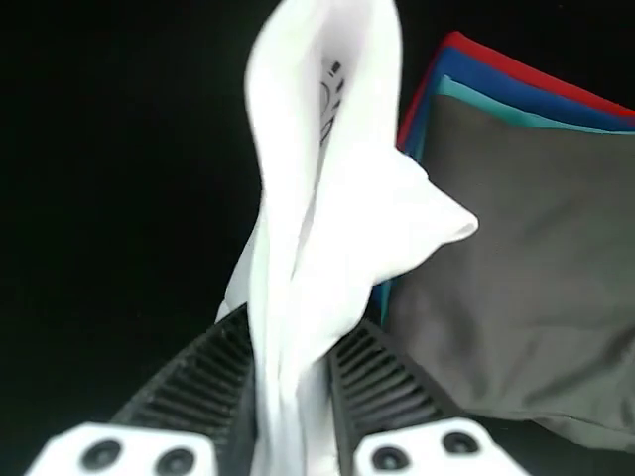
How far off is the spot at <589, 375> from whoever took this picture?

0.219 meters

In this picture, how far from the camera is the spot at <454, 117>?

0.237 meters

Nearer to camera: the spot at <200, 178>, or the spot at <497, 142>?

The spot at <497, 142>

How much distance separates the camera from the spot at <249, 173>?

0.279 meters

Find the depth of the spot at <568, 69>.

0.289 meters

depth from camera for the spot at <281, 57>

0.111 meters

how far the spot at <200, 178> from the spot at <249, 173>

0.030 meters

